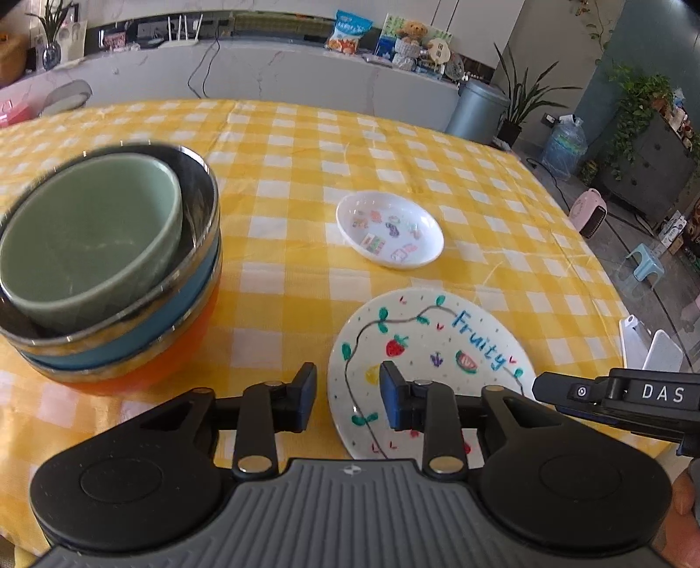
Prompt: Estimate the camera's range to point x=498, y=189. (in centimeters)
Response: Approximately 42.9 centimeters.

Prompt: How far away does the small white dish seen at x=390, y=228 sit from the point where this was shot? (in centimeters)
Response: Depth: 29.4 centimeters.

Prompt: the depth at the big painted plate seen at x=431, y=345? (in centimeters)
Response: That's 21.1 centimeters.

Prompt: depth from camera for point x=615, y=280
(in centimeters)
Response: Point x=615, y=280 sits about 122.2 centimeters away.

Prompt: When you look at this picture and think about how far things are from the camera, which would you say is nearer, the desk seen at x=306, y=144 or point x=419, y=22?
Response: The desk seen at x=306, y=144 sits closer.

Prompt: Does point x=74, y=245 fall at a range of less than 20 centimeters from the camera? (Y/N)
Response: Y

